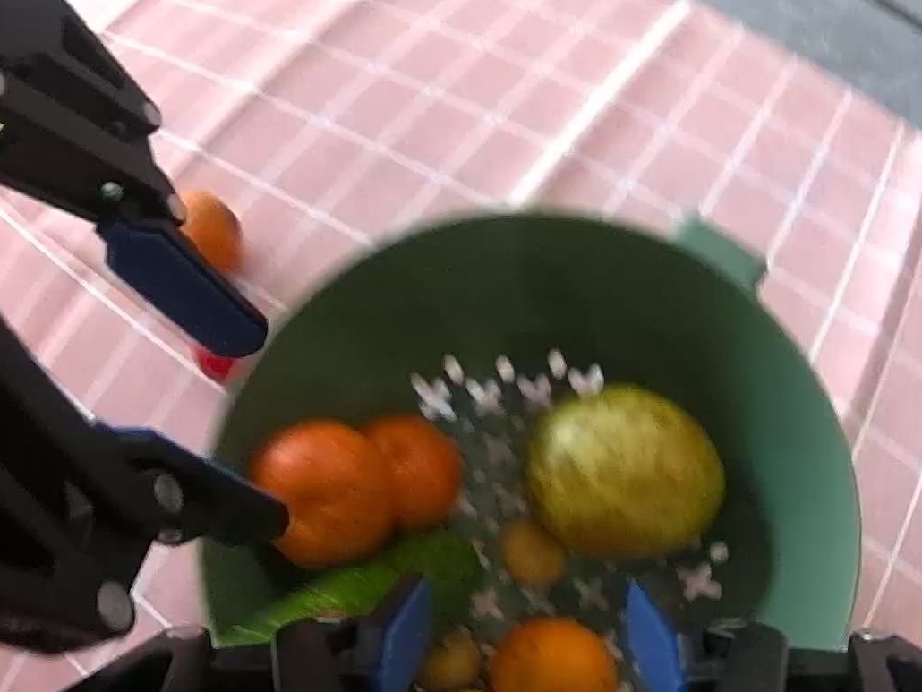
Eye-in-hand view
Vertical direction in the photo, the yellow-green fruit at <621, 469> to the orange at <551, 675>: down.
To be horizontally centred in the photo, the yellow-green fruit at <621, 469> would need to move left.
